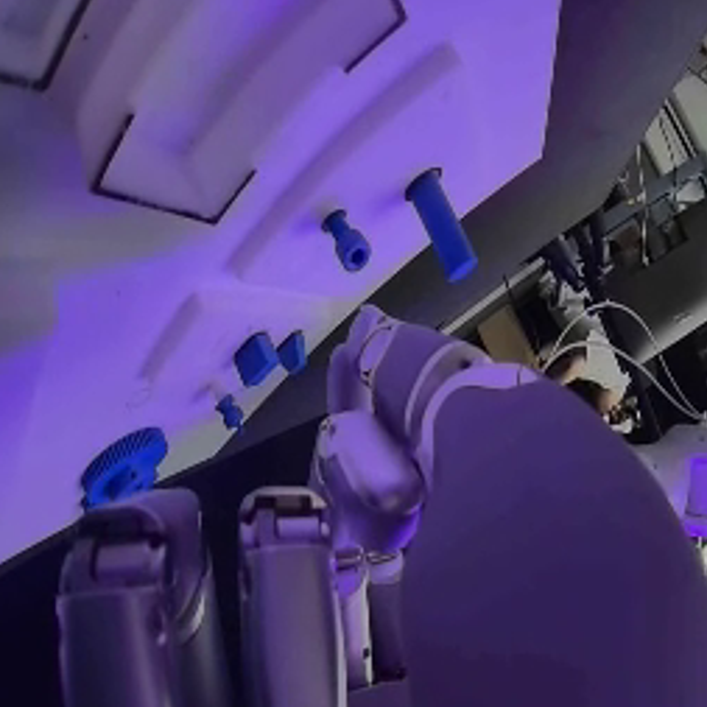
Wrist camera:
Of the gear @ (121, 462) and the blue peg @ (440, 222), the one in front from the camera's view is the blue peg.
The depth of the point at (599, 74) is 7.3 in.
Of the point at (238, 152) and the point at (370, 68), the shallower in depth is the point at (238, 152).
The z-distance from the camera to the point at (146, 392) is 7.7 in.
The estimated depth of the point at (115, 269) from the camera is 4.6 in.
